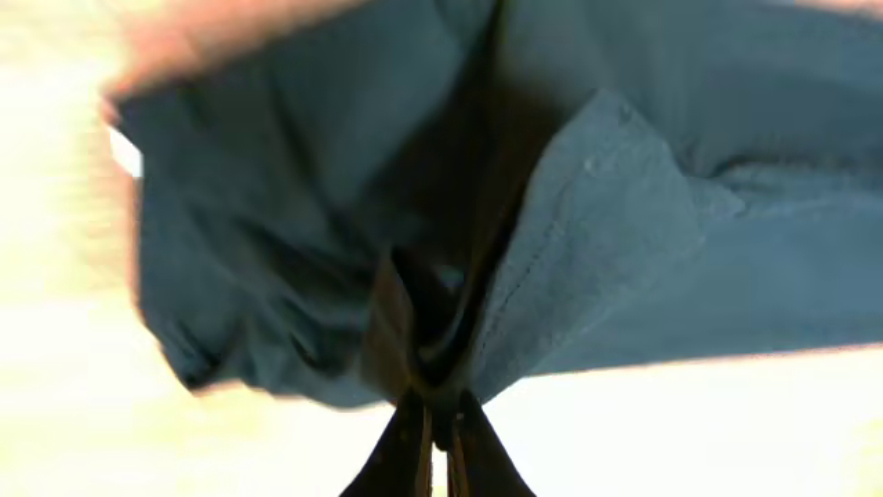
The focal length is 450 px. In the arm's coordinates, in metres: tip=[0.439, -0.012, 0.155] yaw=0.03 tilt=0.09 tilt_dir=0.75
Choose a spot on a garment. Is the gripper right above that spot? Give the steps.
Garment: at (411, 137)
Going straight down, the gripper lands at: (421, 200)
Offset right in the picture ≈ -0.005 m
Offset up in the picture ≈ 0.033 m
Picture right, in the arm's axes = (cos(yaw), sin(yaw)) = (cos(0.03), sin(0.03)) = (1.000, 0.030)
Picture up, in the arm's axes = (-sin(yaw), cos(yaw)) = (-0.030, 1.000)
Move = offset right × picture right + offset up × picture up = -0.005 × (1.000, 0.030) + 0.033 × (-0.030, 1.000) = (-0.006, 0.033) m
New position = tip + move = (0.439, -0.012) + (-0.006, 0.033) = (0.433, 0.021) m
Distance to move = √((-0.006)² + 0.033²) = 0.034 m
Lined up (within 0.02 m)? 0.034 ≥ 0.02, so no
